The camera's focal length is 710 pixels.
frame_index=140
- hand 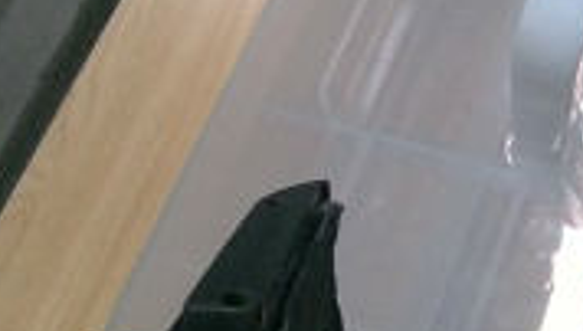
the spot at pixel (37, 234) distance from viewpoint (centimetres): 47.6
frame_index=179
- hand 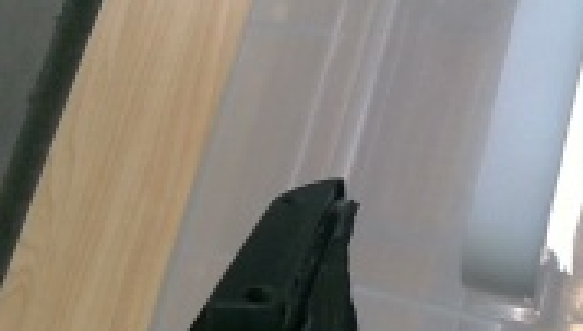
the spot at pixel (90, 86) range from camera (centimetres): 50.8
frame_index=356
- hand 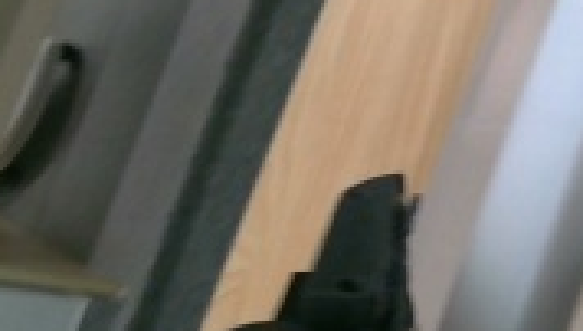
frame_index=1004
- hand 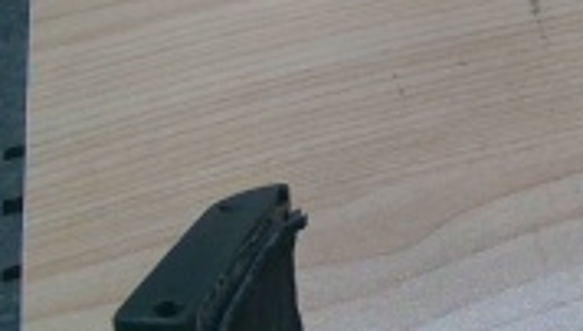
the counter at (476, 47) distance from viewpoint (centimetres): 19.5
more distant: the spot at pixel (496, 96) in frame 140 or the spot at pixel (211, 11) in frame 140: spot at pixel (211, 11) in frame 140
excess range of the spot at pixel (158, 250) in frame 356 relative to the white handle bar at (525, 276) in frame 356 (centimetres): 143.1
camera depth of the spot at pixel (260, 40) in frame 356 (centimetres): 148.7
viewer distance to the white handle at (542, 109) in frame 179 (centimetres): 10.4
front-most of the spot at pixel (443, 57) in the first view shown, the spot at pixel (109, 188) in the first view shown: spot at pixel (443, 57) in the first view shown
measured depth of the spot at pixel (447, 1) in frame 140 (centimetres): 40.5
